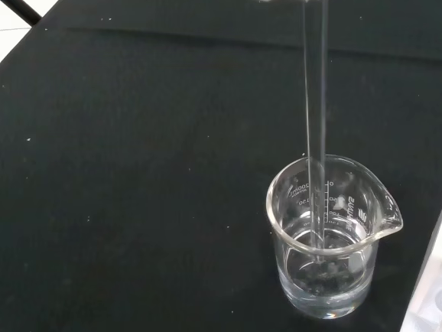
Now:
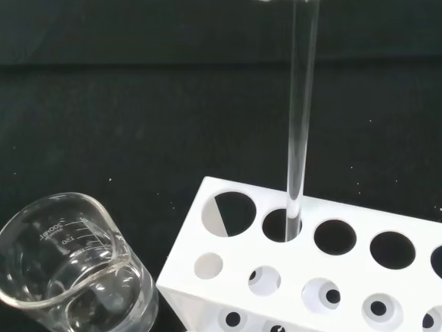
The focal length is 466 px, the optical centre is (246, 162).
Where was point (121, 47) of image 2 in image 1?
[300, 30]
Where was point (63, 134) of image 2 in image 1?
[250, 105]
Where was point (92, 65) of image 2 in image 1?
[273, 44]
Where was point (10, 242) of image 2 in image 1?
[275, 192]
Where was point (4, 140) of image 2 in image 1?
[194, 104]
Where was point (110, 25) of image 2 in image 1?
[287, 9]
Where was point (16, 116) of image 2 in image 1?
[203, 84]
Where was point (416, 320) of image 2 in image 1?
out of view
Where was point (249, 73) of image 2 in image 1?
[438, 69]
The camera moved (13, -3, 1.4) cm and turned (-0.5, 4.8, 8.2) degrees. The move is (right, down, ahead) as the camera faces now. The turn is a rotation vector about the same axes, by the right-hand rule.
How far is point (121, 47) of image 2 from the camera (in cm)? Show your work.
Same point in image 1: (300, 30)
Lens distortion: small
Corrected for the turn = (300, 30) rotated by (0.5, -4.8, -8.2) degrees = (241, 23)
Disparity in x = 241 − 121 = 120 px
Pixels from centre = 241 − 246 = -5 px
Depth = (focal length × move right − pixels from centre × move ahead) / disparity = (466 × 13 − (-5) × 1.4) / 120 = (6058 − (-7)) / 120 = 6065 / 120 = 50.5 cm
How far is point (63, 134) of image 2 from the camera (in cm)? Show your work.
Same point in image 1: (250, 105)
Lens distortion: small
Corrected for the turn = (250, 105) rotated by (0.5, -4.8, -8.2) degrees = (202, 103)
Disparity in x = 202 − 63 = 139 px
Pixels from centre = 202 − 246 = -44 px
Depth = (focal length × move right − pixels from centre × move ahead) / disparity = (466 × 13 − (-44) × 1.4) / 139 = (6058 − (-61.6)) / 139 = 6119.6 / 139 = 44.0 cm
